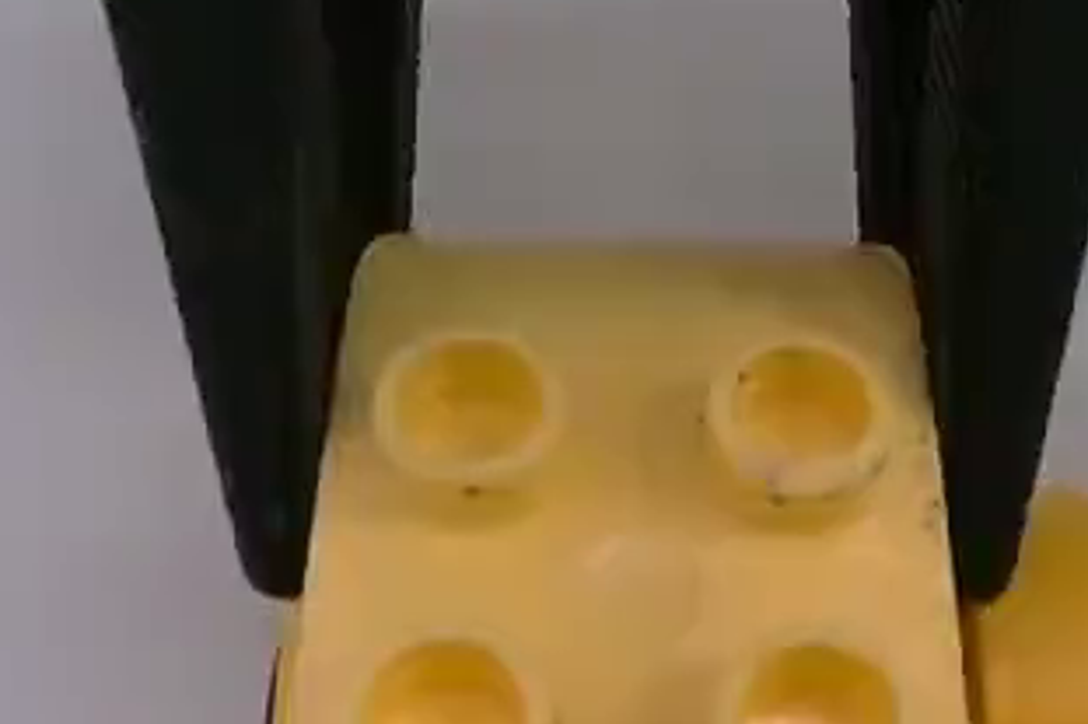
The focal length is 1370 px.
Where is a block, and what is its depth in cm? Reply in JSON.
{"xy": [627, 683], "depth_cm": 6.5}
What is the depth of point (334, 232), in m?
0.071
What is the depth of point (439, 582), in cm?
6.7
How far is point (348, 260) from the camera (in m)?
0.077
